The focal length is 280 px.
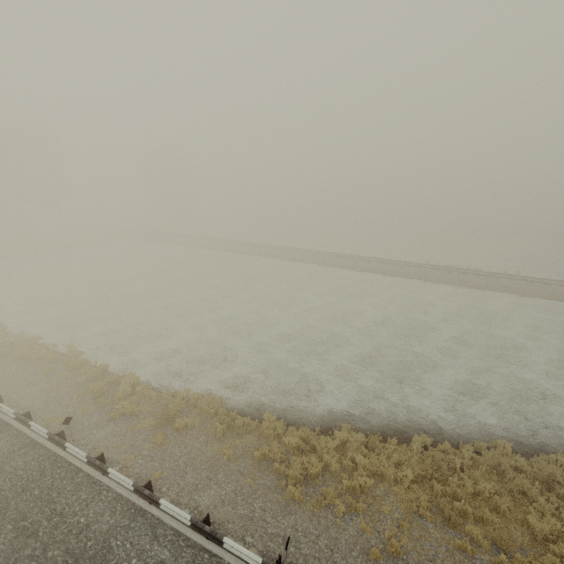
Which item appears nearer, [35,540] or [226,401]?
[35,540]

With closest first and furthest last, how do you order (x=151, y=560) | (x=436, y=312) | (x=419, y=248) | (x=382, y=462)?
(x=151, y=560), (x=382, y=462), (x=436, y=312), (x=419, y=248)

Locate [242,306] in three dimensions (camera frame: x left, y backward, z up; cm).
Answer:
(329, -2367, -203)

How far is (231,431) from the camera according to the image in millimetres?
10797

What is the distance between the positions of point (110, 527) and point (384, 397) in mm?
11145

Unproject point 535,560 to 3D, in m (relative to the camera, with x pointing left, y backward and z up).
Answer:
(-6.50, -7.23, -7.13)

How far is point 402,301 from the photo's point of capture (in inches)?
995

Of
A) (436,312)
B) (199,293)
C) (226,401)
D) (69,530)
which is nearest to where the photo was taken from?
(69,530)

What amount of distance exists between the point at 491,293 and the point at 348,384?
21906 mm

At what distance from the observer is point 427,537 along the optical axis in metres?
7.63

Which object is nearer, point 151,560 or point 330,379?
point 151,560

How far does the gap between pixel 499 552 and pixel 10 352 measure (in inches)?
874

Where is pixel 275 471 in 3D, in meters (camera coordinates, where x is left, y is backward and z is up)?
(0.22, -9.25, -6.23)

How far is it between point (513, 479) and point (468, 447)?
1378 millimetres

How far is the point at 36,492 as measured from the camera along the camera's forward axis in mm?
8250

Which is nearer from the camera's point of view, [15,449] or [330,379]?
[15,449]

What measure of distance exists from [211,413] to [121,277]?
2400 centimetres
